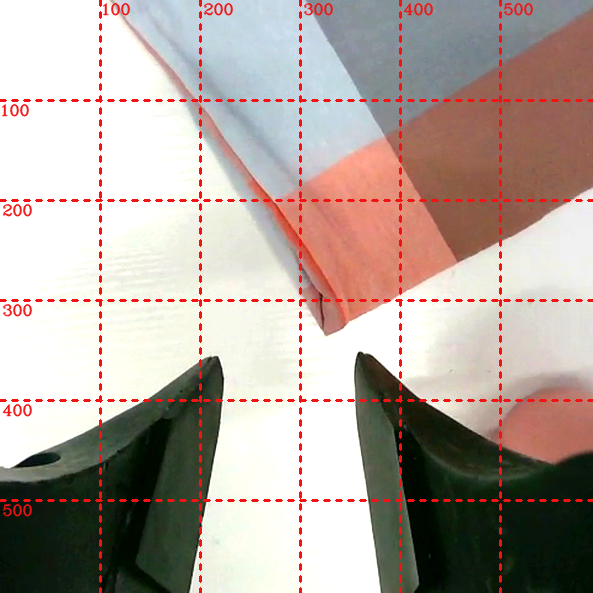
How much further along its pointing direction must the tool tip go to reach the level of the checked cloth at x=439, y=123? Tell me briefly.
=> Approx. 0.098 m.
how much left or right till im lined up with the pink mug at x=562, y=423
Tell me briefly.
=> Close to 0.117 m to the right.
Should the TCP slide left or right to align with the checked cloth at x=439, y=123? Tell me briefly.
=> Right, judging by the image.
